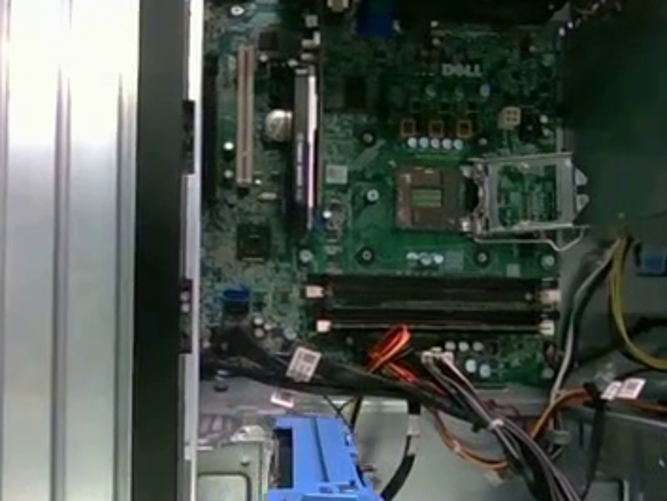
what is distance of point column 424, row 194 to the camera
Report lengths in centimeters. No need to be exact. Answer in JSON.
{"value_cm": 49}
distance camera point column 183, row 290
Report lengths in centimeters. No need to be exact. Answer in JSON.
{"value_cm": 31}
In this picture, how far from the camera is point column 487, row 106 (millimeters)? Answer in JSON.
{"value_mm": 498}
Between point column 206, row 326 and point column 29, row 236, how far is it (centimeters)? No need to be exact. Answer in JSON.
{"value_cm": 13}
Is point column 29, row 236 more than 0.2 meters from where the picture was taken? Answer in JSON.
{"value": true}
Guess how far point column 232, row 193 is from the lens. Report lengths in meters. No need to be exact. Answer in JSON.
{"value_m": 0.47}
